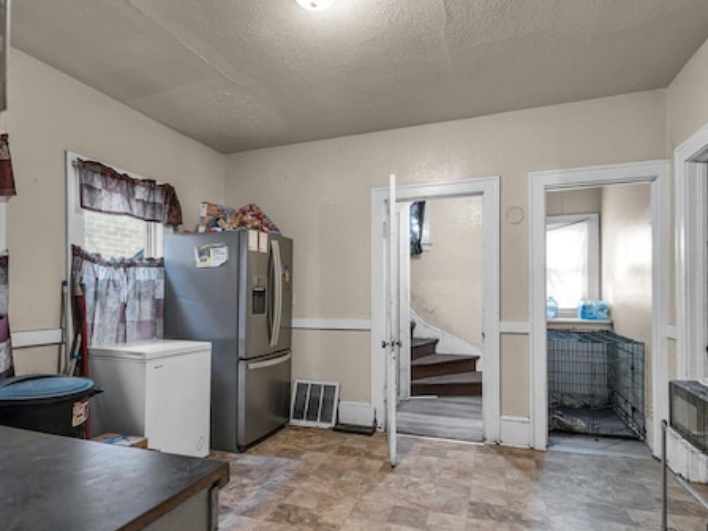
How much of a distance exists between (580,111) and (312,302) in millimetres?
2621

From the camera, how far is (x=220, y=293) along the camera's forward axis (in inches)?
140

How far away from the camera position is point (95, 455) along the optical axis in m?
0.94

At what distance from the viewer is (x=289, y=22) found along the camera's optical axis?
2442 millimetres

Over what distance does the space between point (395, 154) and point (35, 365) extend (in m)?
3.08

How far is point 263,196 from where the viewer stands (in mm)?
4459

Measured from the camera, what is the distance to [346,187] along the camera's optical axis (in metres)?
4.20

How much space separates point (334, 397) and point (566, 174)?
8.47 ft

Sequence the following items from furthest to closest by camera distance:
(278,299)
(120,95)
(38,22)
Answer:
(278,299) > (120,95) > (38,22)

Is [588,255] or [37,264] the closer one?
[37,264]

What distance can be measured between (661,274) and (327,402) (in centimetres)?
271

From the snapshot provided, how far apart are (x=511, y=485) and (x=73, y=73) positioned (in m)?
3.76

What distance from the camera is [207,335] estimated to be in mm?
3580

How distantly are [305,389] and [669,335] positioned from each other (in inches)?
109

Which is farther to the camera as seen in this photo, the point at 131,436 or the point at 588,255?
the point at 588,255

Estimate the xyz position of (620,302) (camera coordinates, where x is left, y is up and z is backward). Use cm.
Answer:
(-271, -39, -498)

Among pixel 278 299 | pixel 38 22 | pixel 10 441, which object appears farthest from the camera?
pixel 278 299

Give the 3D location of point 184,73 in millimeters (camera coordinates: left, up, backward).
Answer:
(1091, 1221, -2954)

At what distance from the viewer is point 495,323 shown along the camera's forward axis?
3.68m

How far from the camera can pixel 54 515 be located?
693 mm

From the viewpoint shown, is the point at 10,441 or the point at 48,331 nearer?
the point at 10,441

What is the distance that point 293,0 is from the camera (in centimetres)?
226

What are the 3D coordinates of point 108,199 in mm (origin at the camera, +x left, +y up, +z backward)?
(1711, 453, -3151)
